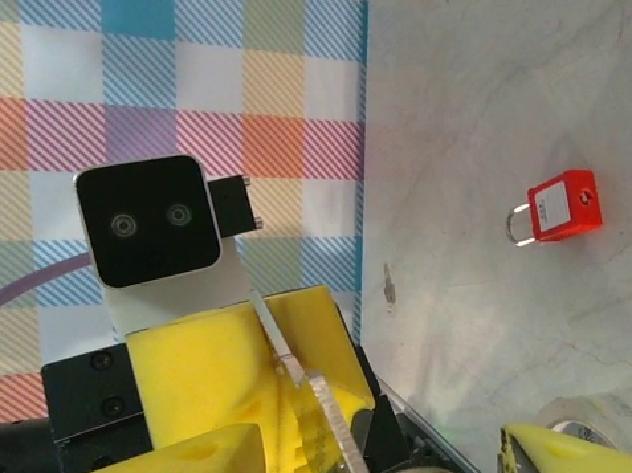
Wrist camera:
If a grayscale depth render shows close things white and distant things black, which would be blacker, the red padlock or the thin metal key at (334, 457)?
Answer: the red padlock
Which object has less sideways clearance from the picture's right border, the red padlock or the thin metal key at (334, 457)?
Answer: the red padlock
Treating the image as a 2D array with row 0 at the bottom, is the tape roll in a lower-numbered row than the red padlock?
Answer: yes
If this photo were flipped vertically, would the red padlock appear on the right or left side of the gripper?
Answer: right
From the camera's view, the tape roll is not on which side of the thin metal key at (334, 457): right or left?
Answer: left
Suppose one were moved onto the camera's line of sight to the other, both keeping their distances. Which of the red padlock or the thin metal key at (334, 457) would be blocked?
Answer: the red padlock
